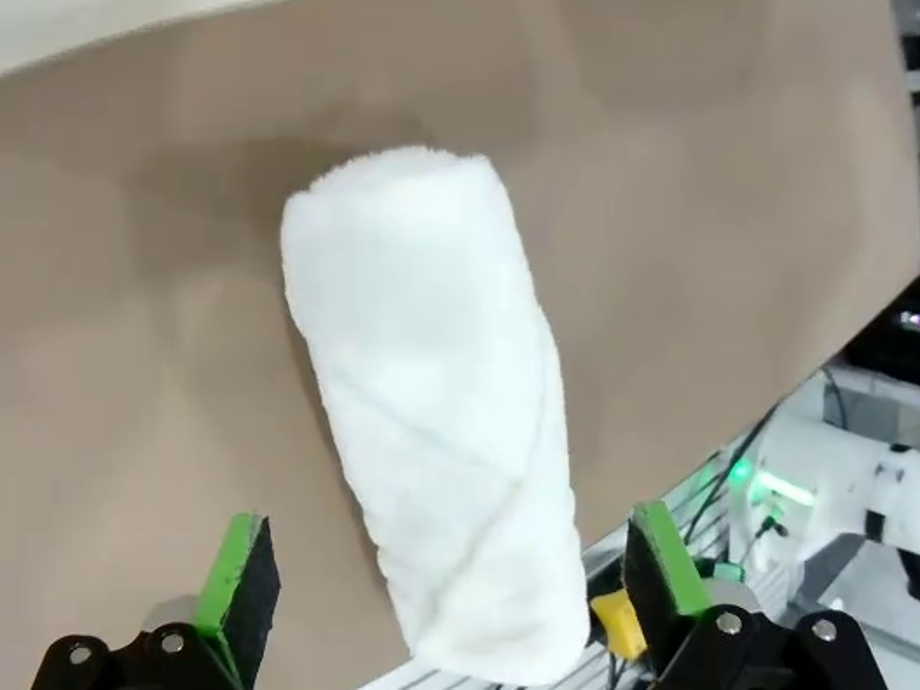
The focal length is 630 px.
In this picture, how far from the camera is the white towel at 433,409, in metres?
about 0.203 metres
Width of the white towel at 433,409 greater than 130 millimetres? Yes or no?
no
